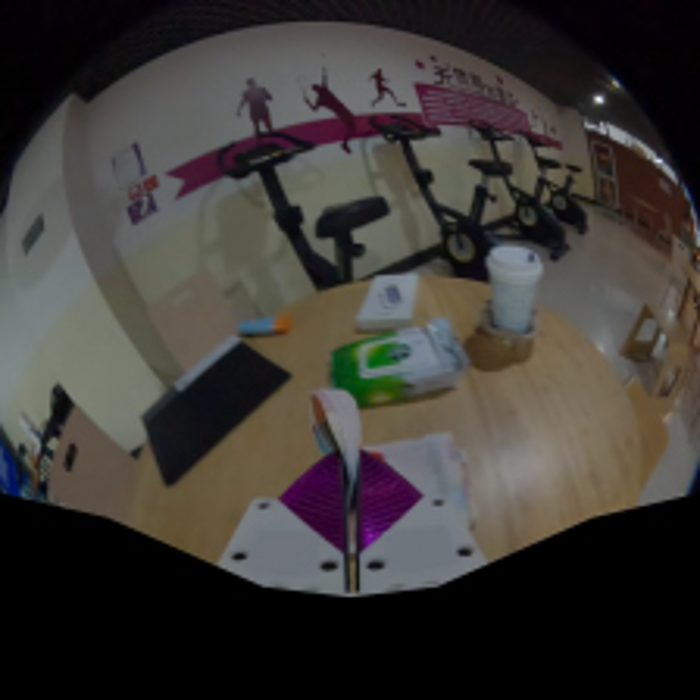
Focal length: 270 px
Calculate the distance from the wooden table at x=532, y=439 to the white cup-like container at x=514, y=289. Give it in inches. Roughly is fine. ~8 inches
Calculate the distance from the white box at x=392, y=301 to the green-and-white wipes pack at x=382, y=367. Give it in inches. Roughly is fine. ~8 inches
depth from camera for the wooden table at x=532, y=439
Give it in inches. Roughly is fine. ~11 inches
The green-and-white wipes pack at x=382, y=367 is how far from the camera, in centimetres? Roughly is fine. ~41 centimetres
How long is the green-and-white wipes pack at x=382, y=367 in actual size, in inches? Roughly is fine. ~8 inches
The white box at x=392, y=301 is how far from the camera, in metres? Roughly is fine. ~0.57 metres
